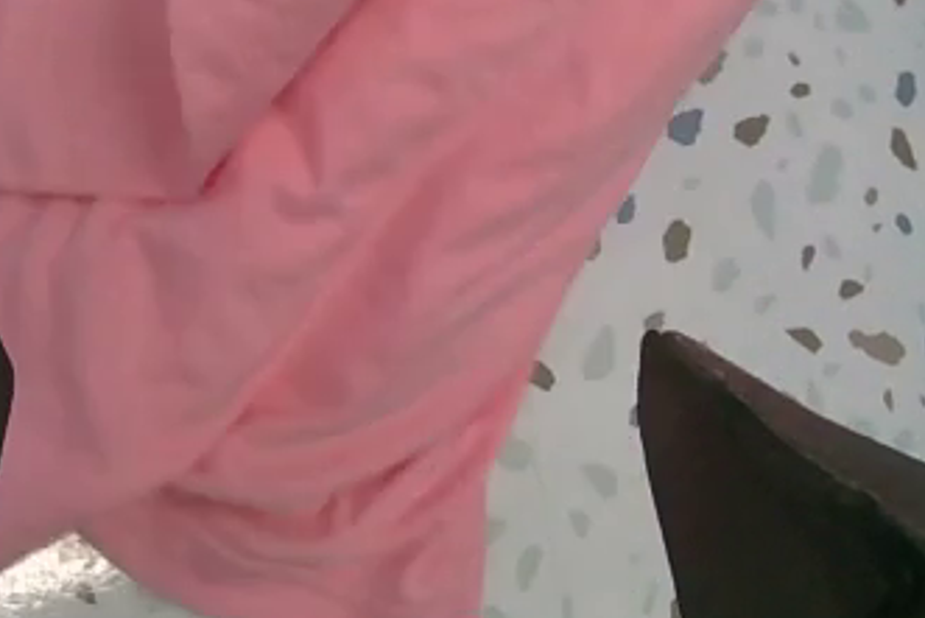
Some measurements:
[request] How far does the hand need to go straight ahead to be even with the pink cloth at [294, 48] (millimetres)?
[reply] 123
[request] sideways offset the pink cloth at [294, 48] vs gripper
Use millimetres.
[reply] left by 12
